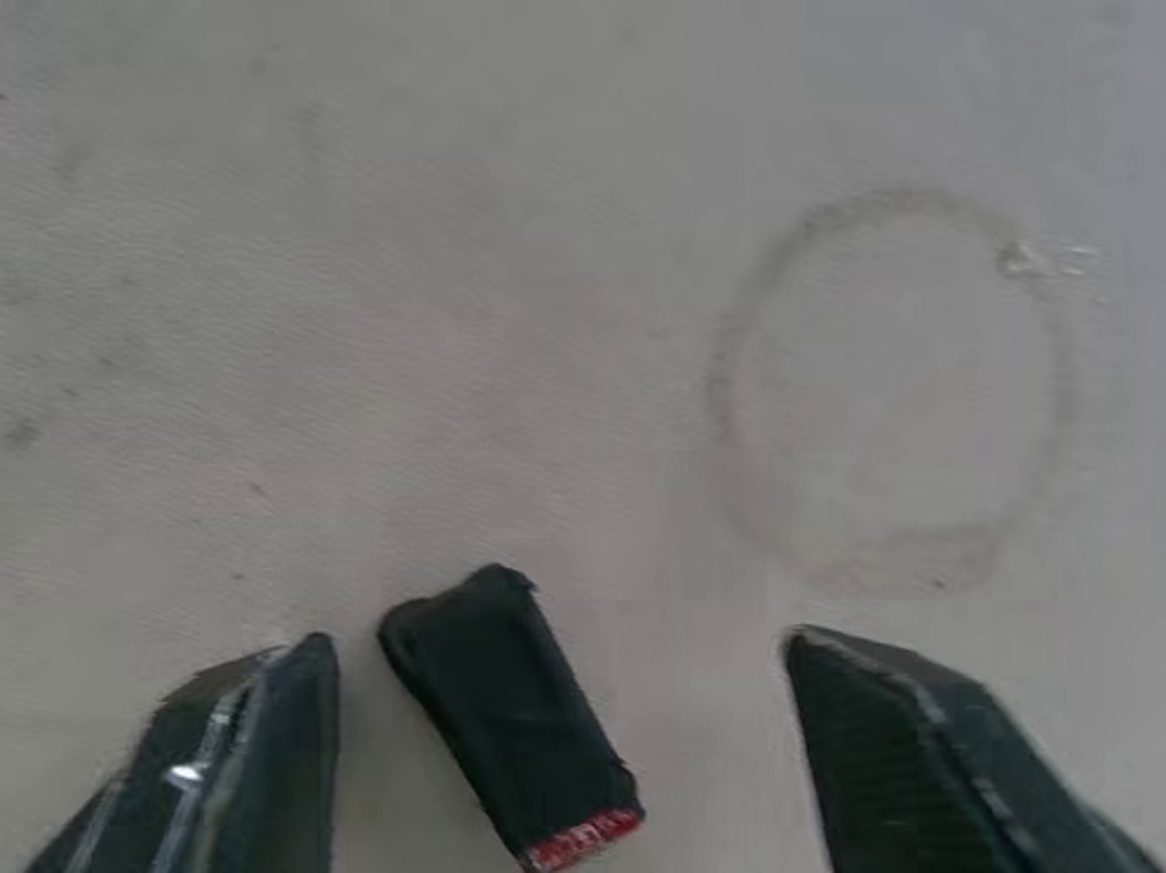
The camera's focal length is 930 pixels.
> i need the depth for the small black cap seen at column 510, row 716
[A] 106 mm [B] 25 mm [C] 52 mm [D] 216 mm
[A]
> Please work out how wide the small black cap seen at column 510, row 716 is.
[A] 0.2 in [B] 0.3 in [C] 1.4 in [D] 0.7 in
[D]
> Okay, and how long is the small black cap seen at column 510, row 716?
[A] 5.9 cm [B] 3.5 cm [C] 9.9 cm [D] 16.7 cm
[B]
